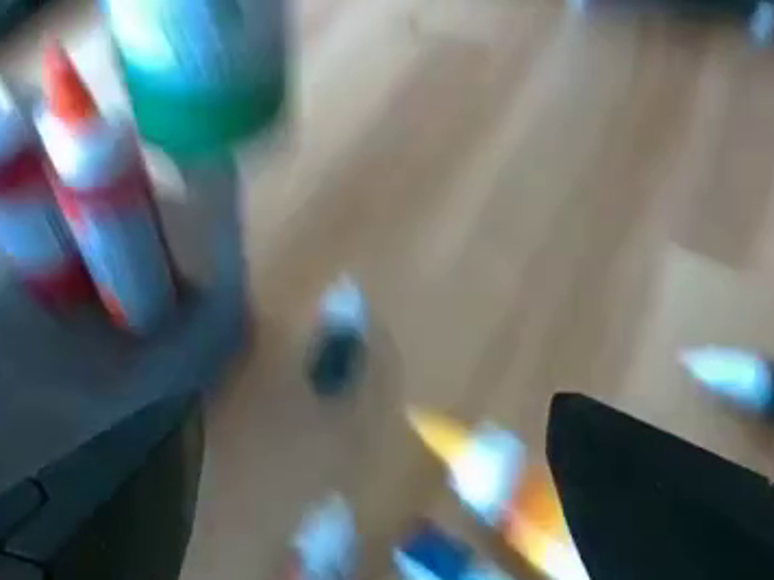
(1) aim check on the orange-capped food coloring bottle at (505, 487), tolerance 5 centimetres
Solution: No.
